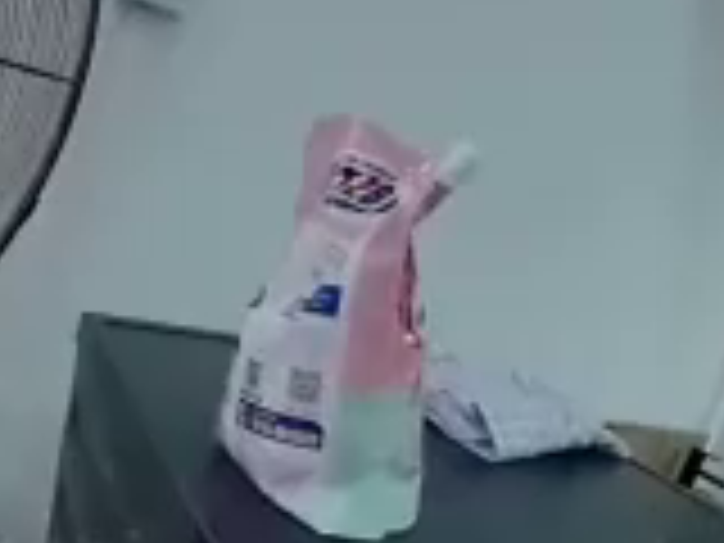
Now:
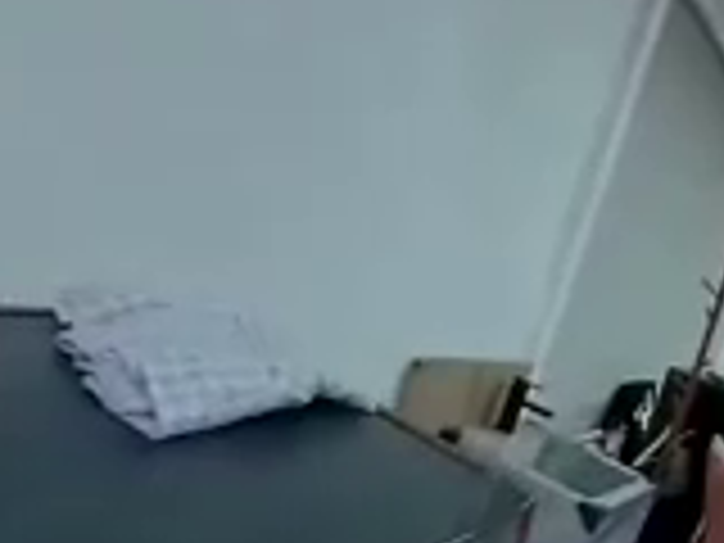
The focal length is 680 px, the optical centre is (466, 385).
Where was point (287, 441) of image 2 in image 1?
[568, 472]
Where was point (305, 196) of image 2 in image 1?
[532, 272]
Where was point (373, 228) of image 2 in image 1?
[583, 303]
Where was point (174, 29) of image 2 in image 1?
[442, 126]
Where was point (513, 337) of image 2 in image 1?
[692, 409]
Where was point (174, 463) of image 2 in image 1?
[501, 480]
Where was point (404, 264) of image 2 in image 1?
[606, 337]
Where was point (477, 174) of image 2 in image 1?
[674, 257]
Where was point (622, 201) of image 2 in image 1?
out of view
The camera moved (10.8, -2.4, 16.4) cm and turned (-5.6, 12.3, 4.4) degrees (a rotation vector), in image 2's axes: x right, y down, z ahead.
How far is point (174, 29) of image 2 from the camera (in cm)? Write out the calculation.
Match in image 1: (442, 126)
Lens distortion: too large to triangulate
Depth ≈ 86.5 cm
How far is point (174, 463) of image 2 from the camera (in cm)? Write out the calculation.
Match in image 1: (501, 480)
Lens distortion: too large to triangulate
Depth ≈ 43.0 cm
